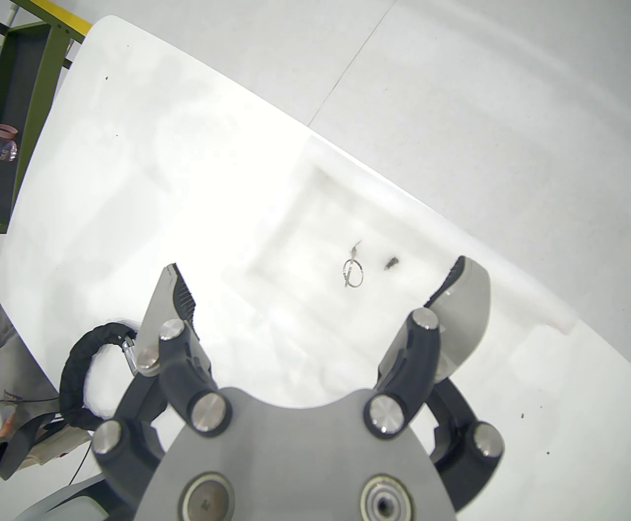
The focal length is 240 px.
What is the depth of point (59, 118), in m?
0.350
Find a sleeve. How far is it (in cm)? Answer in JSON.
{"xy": [79, 354], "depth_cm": 33.2}
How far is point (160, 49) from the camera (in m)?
0.289
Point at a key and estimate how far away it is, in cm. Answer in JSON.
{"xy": [353, 266], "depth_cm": 23.1}
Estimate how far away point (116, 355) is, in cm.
33.4
